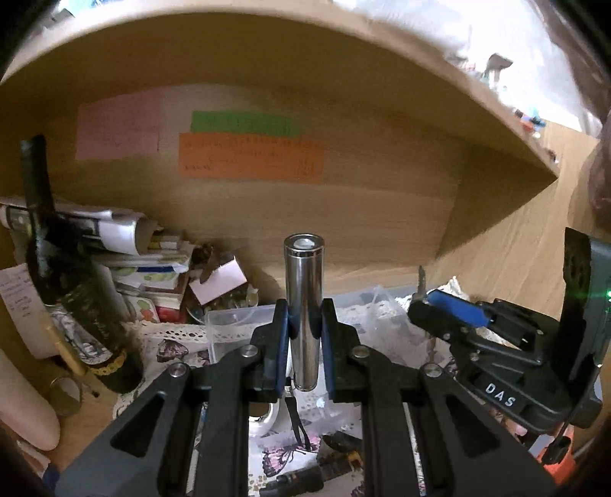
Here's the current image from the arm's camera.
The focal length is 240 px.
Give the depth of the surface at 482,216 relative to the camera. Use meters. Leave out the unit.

0.362

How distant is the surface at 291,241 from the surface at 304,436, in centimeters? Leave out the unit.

22.4

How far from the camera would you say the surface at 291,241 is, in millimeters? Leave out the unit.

98

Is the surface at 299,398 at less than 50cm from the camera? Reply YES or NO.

YES

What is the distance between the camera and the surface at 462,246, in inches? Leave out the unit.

16.3

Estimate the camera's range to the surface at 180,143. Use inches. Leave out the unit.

9.9

